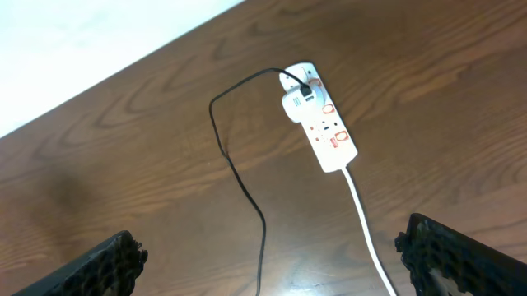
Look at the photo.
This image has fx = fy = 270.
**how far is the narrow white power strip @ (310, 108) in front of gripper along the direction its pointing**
0.365 meters

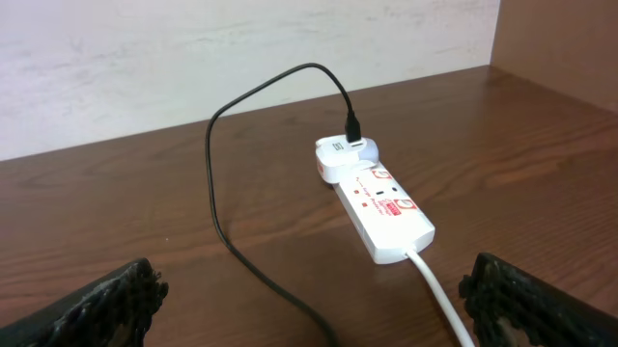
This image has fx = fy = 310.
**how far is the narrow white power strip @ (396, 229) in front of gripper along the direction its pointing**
0.163 meters

